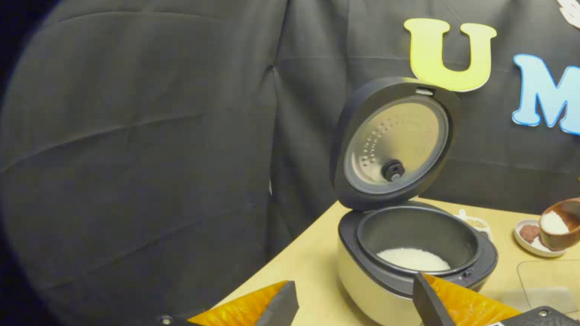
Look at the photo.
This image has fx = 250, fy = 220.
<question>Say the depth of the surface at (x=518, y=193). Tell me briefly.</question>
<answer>The surface at (x=518, y=193) is at a depth of 0.611 metres.</answer>
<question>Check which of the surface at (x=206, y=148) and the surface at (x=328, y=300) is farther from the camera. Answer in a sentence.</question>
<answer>Of the surface at (x=206, y=148) and the surface at (x=328, y=300), the more remote from the camera is the surface at (x=206, y=148).</answer>
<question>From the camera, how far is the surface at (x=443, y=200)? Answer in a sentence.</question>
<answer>The camera is separated from the surface at (x=443, y=200) by 0.797 metres.</answer>
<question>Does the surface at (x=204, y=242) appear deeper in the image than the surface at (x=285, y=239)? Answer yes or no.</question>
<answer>no</answer>
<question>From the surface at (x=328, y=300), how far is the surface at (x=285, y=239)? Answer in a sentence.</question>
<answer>The straight-line distance between the surface at (x=328, y=300) and the surface at (x=285, y=239) is 0.817 metres.</answer>
